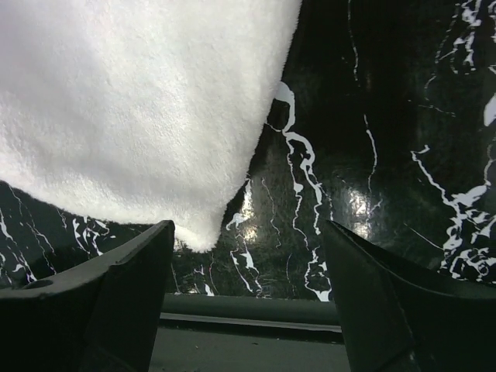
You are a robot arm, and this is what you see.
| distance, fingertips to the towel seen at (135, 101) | 14.0cm |
